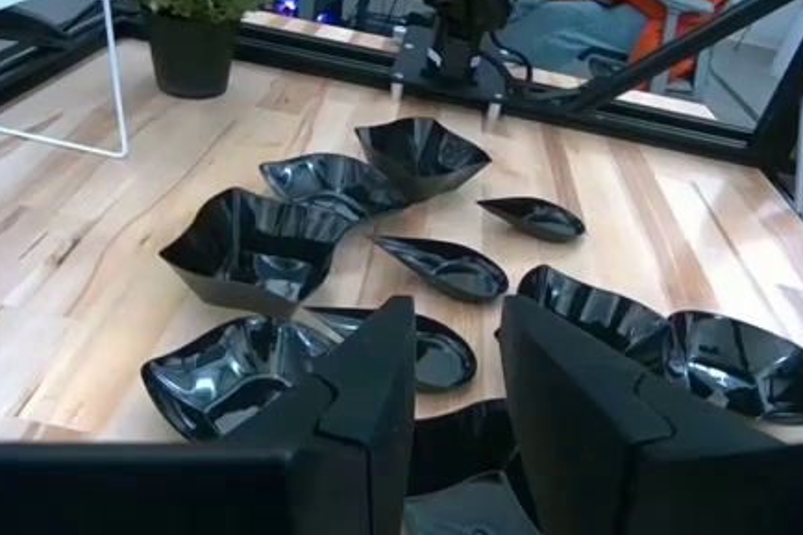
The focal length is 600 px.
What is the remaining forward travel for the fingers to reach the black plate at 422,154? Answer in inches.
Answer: Around 16.0 inches forward.
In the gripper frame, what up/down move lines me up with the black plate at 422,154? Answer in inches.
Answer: Go 2.6 inches down.
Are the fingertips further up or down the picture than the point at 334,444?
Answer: In the picture, the fingertips appear further up.
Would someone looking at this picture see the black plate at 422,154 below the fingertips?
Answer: No.
